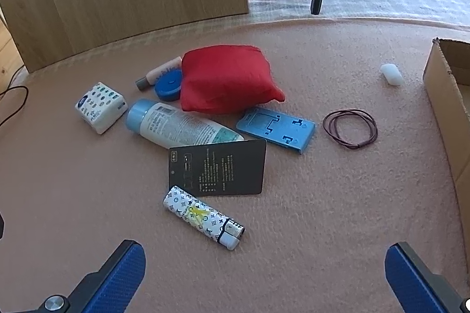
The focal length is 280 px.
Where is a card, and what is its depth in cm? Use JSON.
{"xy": [220, 168], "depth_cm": 25.8}
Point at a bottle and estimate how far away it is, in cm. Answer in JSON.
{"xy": [164, 125], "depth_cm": 27.8}
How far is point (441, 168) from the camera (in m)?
0.24
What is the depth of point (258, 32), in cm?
39.6
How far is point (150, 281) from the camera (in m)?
0.22
